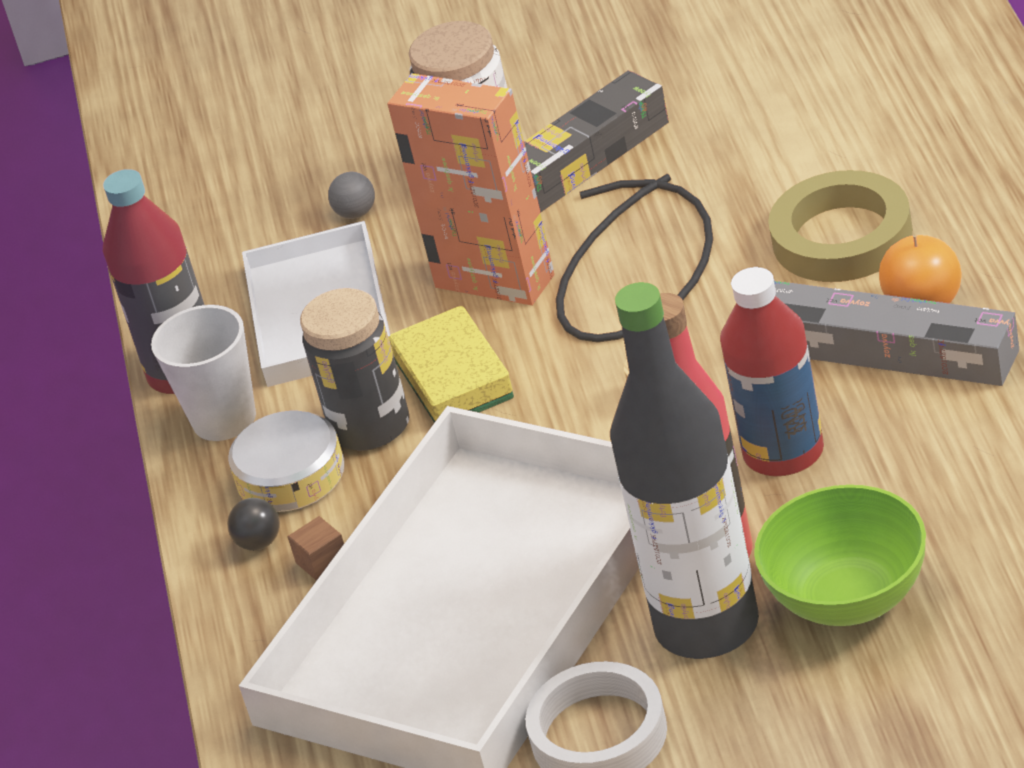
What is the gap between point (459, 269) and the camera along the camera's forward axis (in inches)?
106.63

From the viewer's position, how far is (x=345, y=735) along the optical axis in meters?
2.345

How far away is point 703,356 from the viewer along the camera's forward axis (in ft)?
8.562

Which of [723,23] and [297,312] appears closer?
[297,312]

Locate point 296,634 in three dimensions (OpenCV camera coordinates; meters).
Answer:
(-0.155, 0.180, 2.416)

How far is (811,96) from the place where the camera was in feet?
9.318

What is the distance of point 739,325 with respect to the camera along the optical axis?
2418 mm

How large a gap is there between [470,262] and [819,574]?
17.98 inches

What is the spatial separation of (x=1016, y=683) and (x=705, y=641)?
0.219 m

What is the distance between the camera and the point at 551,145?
2.789 meters

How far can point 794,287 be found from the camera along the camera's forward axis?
102.00 inches

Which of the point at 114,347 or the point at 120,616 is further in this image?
the point at 114,347

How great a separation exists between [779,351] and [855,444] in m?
0.126

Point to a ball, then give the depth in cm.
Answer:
(253, 524), 250.9 cm

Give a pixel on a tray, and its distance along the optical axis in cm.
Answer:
(454,599), 245.0 cm

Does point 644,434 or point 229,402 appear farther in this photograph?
point 229,402

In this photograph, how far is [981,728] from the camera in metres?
2.262

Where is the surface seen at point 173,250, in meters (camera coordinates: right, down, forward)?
(-0.264, -0.104, 2.621)

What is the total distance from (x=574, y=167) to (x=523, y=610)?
1.650 feet
